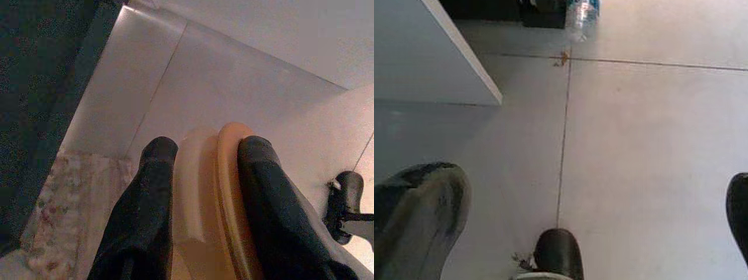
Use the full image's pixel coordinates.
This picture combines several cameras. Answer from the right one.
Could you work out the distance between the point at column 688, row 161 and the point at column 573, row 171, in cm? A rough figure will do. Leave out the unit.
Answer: 18
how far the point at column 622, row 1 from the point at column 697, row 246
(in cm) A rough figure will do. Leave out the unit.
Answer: 42
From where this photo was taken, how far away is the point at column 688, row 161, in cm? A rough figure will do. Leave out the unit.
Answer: 64
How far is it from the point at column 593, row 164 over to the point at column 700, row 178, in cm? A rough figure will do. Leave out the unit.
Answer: 17
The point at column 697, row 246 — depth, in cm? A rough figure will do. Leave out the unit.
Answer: 61
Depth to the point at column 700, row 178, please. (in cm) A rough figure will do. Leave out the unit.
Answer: 63
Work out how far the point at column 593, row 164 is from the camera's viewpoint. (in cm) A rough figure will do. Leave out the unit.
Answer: 64
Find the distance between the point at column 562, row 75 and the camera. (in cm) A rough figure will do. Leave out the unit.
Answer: 68
